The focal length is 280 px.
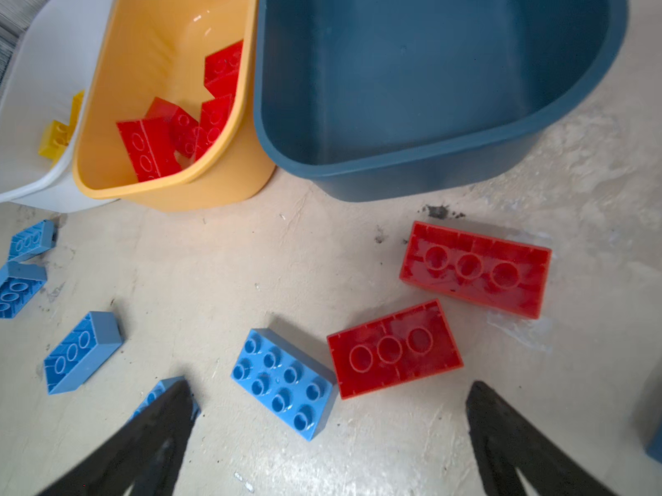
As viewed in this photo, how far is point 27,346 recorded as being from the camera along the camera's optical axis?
0.30 m

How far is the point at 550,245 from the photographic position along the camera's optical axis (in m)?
0.15

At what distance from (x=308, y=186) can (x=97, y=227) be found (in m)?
0.25

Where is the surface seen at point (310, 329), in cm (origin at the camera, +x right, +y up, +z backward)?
(-1.4, -5.1, -18.9)

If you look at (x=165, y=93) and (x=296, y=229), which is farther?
(x=165, y=93)

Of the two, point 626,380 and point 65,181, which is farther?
point 65,181

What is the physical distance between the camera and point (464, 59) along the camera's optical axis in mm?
189

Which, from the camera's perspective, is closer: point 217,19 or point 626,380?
point 626,380

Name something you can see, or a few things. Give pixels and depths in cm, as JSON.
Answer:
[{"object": "light blue brick", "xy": [283, 383], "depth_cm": 16.9}]

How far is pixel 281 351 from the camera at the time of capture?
0.17 metres

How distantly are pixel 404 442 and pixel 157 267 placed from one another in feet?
0.78

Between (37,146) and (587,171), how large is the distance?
51.3 centimetres

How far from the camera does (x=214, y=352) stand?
21.2cm

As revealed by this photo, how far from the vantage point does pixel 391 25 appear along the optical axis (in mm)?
216

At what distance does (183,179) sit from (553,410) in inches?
9.07

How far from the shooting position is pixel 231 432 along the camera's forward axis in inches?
7.59

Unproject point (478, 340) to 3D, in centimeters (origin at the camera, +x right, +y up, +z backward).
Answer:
(8.2, -4.8, -15.5)

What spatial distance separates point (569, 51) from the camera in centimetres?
13.0
